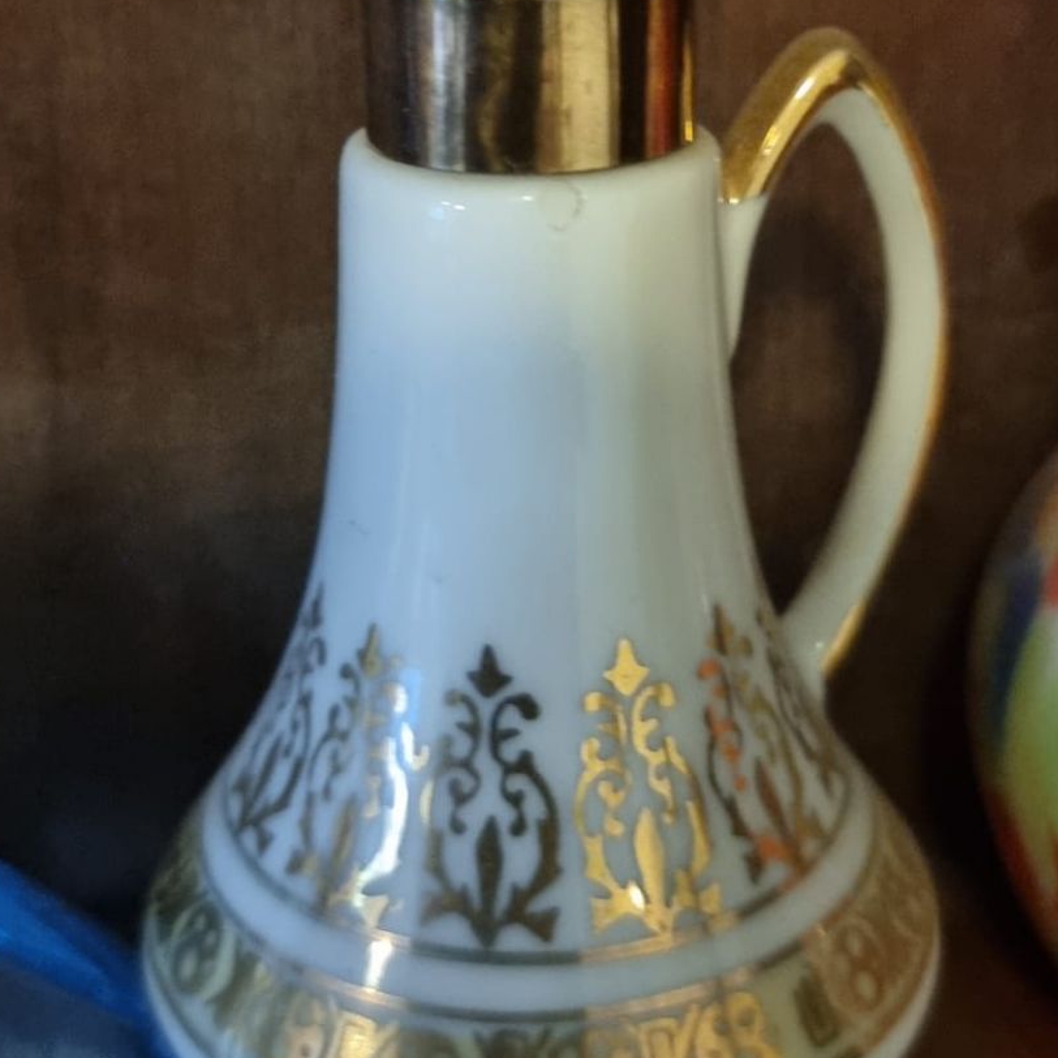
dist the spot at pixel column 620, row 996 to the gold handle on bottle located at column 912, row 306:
56 mm.
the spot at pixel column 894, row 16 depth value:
214 mm.
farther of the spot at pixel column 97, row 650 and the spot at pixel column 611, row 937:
The spot at pixel column 97, row 650.
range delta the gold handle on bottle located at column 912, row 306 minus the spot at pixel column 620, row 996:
27 mm.
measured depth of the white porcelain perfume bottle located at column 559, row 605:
173 mm.
